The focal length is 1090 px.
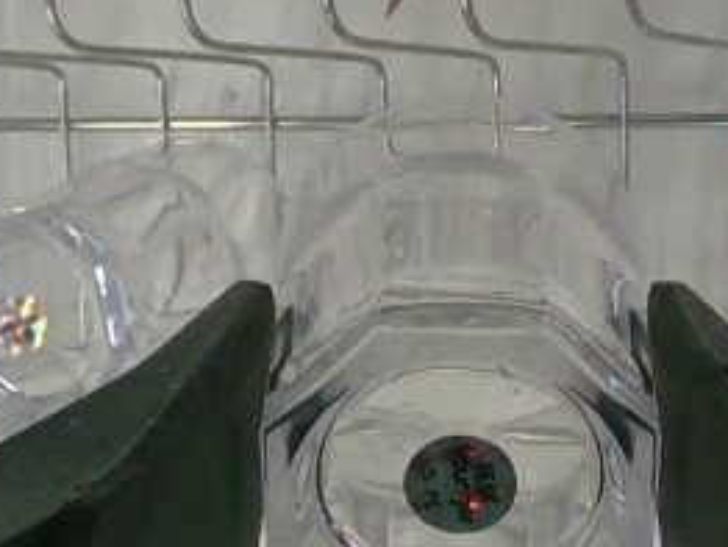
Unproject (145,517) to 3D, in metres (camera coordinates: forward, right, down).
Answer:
(0.091, -0.017, 0.019)

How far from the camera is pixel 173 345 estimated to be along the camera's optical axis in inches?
4.78

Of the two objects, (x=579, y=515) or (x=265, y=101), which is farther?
(x=265, y=101)

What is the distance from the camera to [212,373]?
0.112m

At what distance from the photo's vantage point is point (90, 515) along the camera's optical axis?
8.0 cm

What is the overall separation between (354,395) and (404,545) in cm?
2.0

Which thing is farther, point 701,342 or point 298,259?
point 298,259

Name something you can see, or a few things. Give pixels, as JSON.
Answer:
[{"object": "clear glass tumbler", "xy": [465, 453]}]

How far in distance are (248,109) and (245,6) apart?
0.095 ft

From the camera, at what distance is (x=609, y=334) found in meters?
0.133

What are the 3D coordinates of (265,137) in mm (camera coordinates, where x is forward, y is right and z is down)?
(308, -27, -38)

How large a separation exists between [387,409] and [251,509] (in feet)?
0.063

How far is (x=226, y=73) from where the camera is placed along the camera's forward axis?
310 millimetres

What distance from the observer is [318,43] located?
299 mm

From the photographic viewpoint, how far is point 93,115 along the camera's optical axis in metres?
0.327

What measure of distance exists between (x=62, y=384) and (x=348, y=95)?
112 mm

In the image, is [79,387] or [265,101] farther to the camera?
[265,101]

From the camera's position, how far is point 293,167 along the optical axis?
0.307m
